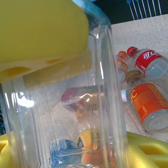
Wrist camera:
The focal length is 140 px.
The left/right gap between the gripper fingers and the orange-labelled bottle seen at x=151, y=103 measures 14.0cm to the right.
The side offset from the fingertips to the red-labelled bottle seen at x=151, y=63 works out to 17.6cm to the right.
